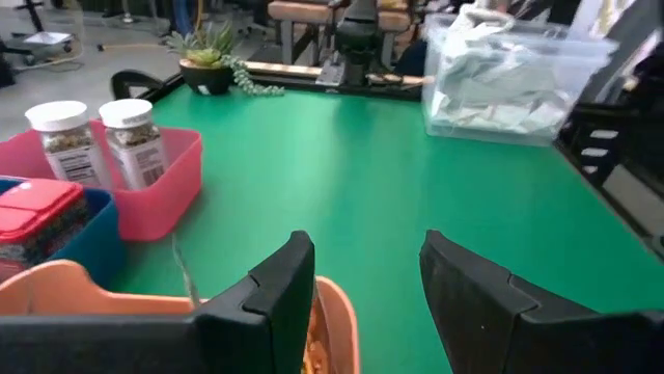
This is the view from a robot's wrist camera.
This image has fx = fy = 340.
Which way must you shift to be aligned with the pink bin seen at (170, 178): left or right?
left
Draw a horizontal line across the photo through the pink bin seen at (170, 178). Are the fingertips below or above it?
below
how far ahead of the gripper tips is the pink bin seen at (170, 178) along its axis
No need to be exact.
9 inches
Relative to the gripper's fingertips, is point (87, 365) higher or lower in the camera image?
lower
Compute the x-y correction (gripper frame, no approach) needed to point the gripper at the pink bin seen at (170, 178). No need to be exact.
left by 7 inches; down by 2 inches
